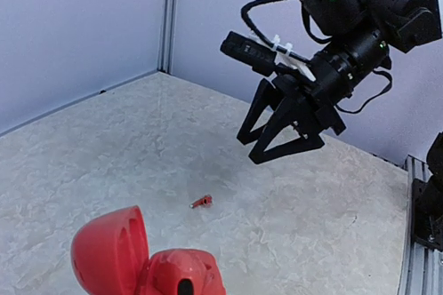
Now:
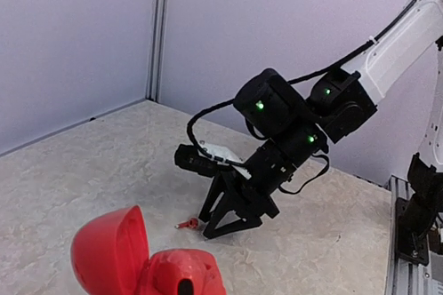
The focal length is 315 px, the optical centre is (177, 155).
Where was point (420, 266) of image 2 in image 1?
[436, 251]
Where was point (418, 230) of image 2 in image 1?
[435, 214]
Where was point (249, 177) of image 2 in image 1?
moved
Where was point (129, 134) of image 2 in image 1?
[140, 107]
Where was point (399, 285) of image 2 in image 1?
[415, 271]
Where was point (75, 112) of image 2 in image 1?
[84, 85]
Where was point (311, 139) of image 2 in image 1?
moved
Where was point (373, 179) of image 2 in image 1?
[389, 158]
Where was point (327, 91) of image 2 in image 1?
moved
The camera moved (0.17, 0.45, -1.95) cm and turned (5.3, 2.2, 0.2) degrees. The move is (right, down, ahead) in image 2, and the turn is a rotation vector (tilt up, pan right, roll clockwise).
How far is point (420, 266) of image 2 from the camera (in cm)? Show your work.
Match in image 1: (436, 251)
Lens distortion: too large to triangulate
Depth by eye ≈ 39.1 cm
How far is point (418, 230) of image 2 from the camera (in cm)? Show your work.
Match in image 1: (435, 214)
Lens distortion: too large to triangulate
Depth by eye ≈ 43.9 cm
